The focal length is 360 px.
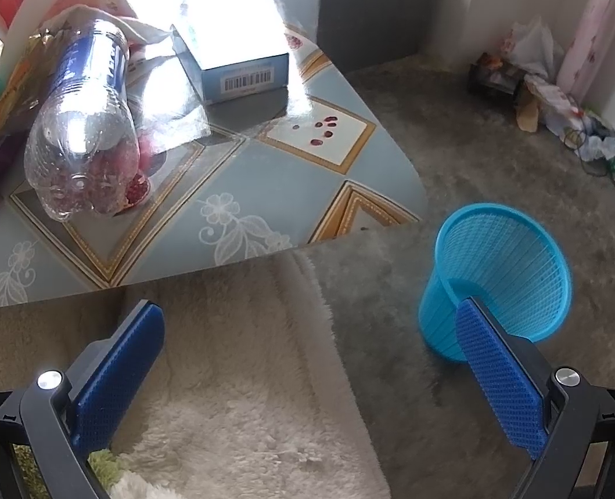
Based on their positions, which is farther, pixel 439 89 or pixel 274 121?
pixel 439 89

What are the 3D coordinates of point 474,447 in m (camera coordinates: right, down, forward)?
(0.291, 0.365, 0.520)

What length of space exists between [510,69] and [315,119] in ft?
3.909

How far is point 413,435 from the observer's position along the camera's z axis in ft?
1.768

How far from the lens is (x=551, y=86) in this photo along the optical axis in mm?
1020

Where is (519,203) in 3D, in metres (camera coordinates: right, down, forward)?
(0.572, -0.110, 0.839)

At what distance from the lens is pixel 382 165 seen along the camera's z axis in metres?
0.221

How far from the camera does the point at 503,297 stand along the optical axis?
0.632 m

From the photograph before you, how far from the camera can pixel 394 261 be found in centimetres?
72.8

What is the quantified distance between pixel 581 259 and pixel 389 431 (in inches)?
26.42

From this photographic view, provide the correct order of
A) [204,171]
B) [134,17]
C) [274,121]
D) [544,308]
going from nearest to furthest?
[204,171] < [274,121] < [134,17] < [544,308]

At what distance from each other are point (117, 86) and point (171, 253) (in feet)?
0.388

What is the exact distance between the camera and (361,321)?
2.150 ft

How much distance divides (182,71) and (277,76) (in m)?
0.096

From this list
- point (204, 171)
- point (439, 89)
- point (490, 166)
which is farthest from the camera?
point (439, 89)

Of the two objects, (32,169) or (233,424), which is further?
(233,424)

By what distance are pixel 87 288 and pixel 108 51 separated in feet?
0.549

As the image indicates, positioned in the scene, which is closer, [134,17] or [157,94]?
[157,94]

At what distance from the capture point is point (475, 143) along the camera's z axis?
3.159ft

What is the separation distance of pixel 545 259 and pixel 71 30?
0.719 m

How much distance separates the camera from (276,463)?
17.1cm

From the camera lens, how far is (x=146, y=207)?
0.190 meters

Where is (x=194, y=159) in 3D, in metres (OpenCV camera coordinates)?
(-0.072, -0.056, 0.213)
